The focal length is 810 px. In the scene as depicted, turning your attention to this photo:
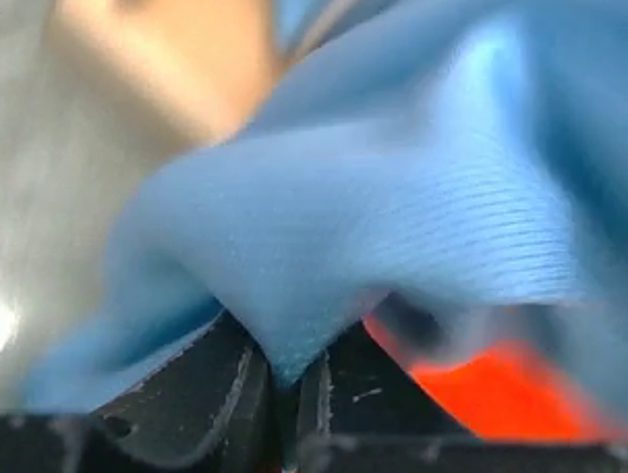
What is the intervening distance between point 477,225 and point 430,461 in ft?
0.201

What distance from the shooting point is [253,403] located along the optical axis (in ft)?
0.279

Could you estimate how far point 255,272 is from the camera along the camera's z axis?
10.3 centimetres

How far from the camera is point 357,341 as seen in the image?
10.4 centimetres

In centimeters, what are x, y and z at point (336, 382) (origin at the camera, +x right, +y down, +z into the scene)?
(0.3, 1.6, 9.1)

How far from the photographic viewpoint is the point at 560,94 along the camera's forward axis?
0.106 metres

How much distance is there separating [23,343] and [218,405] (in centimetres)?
28.2

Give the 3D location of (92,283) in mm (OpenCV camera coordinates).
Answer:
(-96, 20, 358)

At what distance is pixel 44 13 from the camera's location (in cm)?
37.5

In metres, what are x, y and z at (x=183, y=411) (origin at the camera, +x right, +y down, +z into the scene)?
(-0.013, 0.017, 0.082)

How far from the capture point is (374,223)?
0.095m

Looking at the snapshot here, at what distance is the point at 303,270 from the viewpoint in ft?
0.327

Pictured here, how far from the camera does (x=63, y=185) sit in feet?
1.187

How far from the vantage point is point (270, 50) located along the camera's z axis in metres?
0.412

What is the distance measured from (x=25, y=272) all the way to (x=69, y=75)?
88 mm
